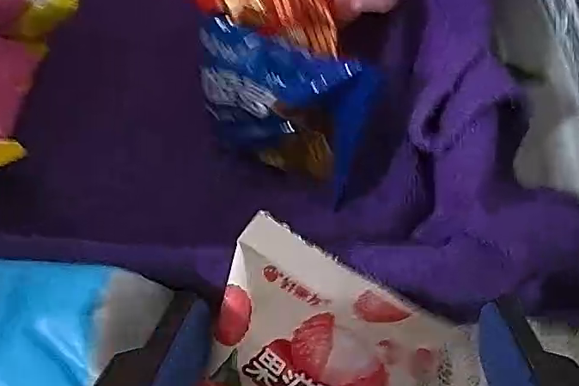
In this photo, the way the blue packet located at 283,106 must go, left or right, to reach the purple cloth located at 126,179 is left.
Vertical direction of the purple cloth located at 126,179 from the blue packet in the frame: down
